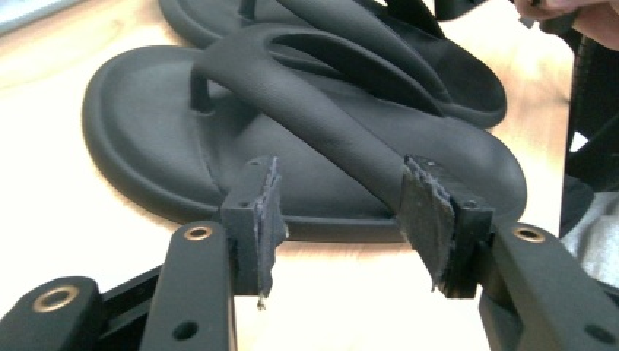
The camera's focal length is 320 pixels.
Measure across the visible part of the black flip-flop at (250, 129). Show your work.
Real size ≈ 27.7 cm
Opposite edges: (84, 118), (503, 146)
Apparent size = √((503 − 84)² + (146 − 118)²) = 420 px
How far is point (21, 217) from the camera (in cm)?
14.1
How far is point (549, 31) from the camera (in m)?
0.256
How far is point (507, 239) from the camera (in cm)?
6.8
